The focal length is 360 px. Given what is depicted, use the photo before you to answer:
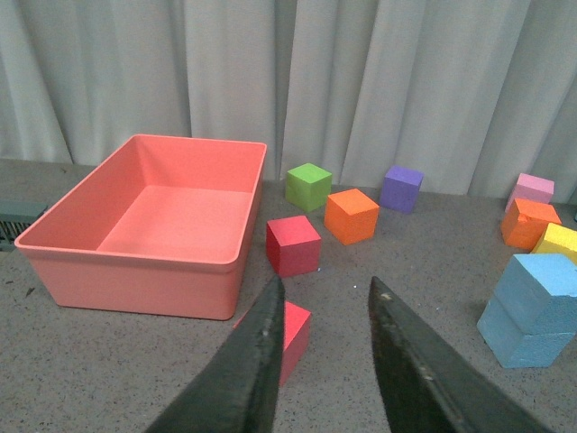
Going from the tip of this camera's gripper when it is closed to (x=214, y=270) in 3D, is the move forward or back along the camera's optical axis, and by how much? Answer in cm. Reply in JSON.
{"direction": "forward", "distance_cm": 27.2}

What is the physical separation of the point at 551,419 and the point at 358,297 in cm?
23.3

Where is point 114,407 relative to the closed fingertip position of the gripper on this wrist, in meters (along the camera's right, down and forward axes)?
(-0.177, 0.161, 0.243)

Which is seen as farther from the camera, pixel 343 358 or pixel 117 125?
pixel 117 125

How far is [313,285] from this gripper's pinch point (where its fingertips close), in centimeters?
40.3

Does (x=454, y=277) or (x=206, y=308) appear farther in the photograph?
(x=454, y=277)

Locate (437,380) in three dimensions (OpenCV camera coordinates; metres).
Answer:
(0.027, 0.028, 0.064)

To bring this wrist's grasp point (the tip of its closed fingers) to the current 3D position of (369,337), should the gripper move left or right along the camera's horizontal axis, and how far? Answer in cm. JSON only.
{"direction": "right", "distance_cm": 8.7}

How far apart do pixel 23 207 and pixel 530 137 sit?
889 mm

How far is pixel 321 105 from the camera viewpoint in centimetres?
66.1

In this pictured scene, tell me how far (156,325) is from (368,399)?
253 mm

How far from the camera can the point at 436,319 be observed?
45.9 centimetres

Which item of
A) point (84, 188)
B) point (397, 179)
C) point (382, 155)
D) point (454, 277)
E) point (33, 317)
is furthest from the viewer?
point (382, 155)

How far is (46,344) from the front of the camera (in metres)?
0.398

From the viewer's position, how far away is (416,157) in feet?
2.337

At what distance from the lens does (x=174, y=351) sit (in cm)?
39.9

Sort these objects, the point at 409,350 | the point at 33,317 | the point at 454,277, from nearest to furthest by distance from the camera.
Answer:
1. the point at 409,350
2. the point at 33,317
3. the point at 454,277

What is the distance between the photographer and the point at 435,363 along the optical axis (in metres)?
0.067

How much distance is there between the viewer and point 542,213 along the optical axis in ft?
1.862

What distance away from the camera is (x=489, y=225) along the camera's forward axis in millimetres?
653

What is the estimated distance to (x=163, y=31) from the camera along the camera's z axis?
2.056 feet

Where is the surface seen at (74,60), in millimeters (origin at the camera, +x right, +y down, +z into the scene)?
(-404, -305, 674)

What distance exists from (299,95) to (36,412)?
57.4 centimetres

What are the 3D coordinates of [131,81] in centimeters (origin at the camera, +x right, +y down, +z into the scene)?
(-28.6, -25.6, 65.3)

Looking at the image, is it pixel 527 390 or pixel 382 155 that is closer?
pixel 527 390

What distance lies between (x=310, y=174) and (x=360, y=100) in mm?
161

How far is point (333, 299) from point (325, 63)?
40.4 centimetres
